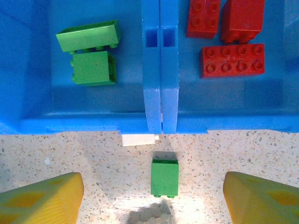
The green brick at (165, 177): still ahead of the fingertips after they advance 20 cm in the direction they face?
Options: No | Yes

No

How much left-right adjustment before the fingers are lined up with the green brick at (165, 177)?

Right: 1.5 cm

Estimate the distance from the camera to the blue tray at (93, 123).
Options: 17.3 cm | 11.9 cm | 5.7 cm | 8.2 cm

17.3 cm

To grab the blue tray at (93, 123), do I steer left or right?
Options: right | left

left

